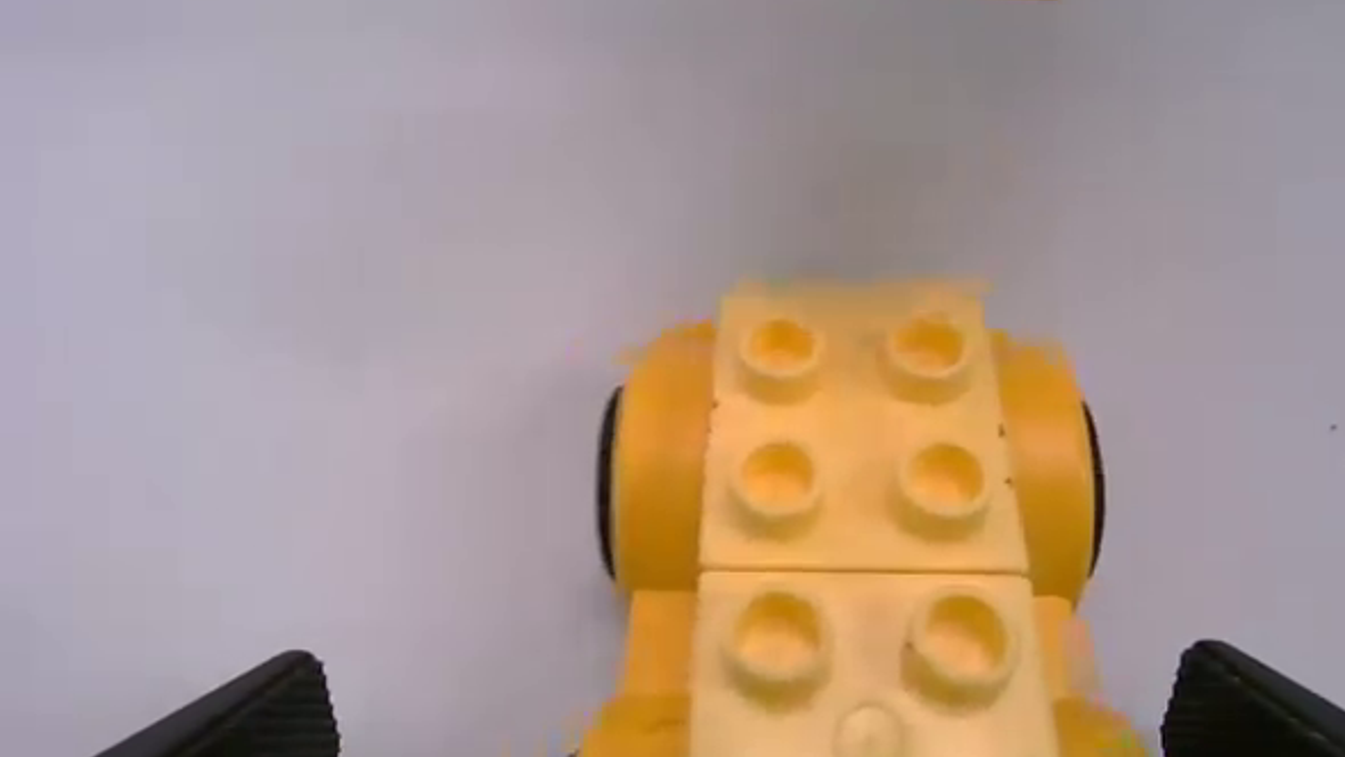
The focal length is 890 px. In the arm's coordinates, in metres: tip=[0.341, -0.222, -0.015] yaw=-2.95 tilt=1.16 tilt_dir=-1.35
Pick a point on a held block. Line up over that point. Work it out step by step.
Held block: at (871, 739)
Where the gripper would land: (753, 696)
Offset right in the image ≈ 0.011 m
Offset up in the image ≈ -0.010 m
Image right, in the arm's axes = (cos(yaw), sin(yaw)) = (cos(-2.95), sin(-2.95)) = (-0.982, -0.190)
Image up, in the arm's axes = (-sin(yaw), cos(yaw)) = (0.190, -0.982)
Move = offset right × image right + offset up × image up = 0.011 × (-0.982, -0.190) + (-0.010) × (0.190, -0.982) = (-0.013, 0.008) m
New position = tip + move = (0.341, -0.222) + (-0.013, 0.008) = (0.328, -0.214) m
Distance to move = √((-0.013)² + 0.008²) = 0.015 m
Already lined up (within 0.02 m)? 0.015 < 0.02, so yes
